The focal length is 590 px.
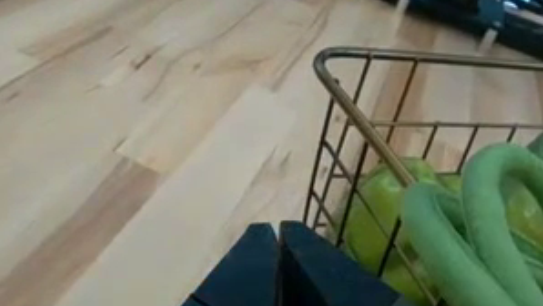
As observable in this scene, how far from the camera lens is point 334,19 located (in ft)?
2.112

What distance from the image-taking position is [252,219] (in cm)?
34.3

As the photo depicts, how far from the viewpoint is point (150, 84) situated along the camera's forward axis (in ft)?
1.405

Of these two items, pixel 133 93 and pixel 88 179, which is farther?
pixel 133 93

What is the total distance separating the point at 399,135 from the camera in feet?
1.544

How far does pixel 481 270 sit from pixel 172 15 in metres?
0.455

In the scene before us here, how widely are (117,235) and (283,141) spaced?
6.12 inches

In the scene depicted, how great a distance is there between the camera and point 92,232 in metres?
0.299

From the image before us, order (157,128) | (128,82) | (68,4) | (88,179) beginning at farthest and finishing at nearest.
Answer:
(68,4), (128,82), (157,128), (88,179)

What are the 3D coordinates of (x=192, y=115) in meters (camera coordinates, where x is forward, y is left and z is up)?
(0.413, 0.057, 0.026)

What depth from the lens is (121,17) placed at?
1.652 feet

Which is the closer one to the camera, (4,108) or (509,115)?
(4,108)

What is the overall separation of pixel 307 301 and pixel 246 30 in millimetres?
493

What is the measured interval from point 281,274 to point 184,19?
477 mm

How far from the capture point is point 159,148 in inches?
14.58

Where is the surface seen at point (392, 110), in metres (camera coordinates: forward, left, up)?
(0.505, -0.100, 0.036)

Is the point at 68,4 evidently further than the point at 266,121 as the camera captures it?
Yes

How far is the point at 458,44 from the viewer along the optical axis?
2.242 feet

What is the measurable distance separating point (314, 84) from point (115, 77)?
17.0 cm

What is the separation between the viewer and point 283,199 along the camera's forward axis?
0.366 m

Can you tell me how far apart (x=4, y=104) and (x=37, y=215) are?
102 millimetres

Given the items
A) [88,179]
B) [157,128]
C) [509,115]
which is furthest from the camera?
[509,115]

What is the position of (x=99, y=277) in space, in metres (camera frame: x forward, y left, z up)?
(0.277, 0.083, -0.060)
